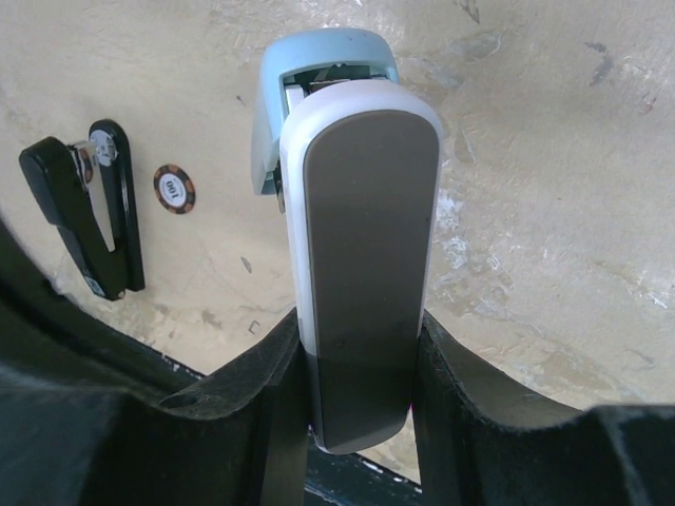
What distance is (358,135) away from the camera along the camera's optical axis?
79 millimetres

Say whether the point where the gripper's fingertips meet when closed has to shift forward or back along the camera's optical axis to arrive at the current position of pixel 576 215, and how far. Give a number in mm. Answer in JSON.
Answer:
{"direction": "forward", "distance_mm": 97}

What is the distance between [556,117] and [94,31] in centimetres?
33.0

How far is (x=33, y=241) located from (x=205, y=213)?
24.5cm

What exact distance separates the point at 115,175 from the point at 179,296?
0.379 ft

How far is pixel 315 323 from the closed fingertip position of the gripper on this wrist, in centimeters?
5.0

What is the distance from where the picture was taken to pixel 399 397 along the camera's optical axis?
11.8 cm

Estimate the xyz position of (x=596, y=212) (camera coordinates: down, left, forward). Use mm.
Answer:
(-22, -141, 240)

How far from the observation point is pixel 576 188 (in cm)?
24.0

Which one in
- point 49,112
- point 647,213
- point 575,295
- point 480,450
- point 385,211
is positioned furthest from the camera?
point 49,112

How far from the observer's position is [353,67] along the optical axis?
0.314 ft

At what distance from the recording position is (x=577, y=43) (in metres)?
0.217

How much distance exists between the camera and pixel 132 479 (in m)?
0.041

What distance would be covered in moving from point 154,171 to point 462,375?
1.140 feet

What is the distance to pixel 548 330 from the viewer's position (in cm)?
27.6

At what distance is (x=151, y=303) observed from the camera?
1.452 ft

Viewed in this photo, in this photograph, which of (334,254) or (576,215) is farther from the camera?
(576,215)

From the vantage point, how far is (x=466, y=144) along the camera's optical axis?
258mm

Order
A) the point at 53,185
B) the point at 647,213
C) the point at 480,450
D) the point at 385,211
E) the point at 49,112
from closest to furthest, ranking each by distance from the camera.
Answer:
the point at 480,450, the point at 385,211, the point at 647,213, the point at 53,185, the point at 49,112

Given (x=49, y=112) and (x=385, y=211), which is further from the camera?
(x=49, y=112)

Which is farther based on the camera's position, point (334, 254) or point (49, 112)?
point (49, 112)

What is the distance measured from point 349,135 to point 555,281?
0.227 metres

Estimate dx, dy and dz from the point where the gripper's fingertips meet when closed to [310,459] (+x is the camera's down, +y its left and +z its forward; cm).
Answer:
(16.1, 3.2, 27.2)

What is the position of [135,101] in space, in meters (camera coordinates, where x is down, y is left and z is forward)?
(-0.115, 0.153, 0.358)

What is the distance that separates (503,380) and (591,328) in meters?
0.217

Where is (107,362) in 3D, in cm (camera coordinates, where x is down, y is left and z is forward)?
(3.2, 6.8, 13.9)

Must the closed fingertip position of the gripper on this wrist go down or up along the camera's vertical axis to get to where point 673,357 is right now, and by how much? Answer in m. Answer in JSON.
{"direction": "down", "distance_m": 0.032}
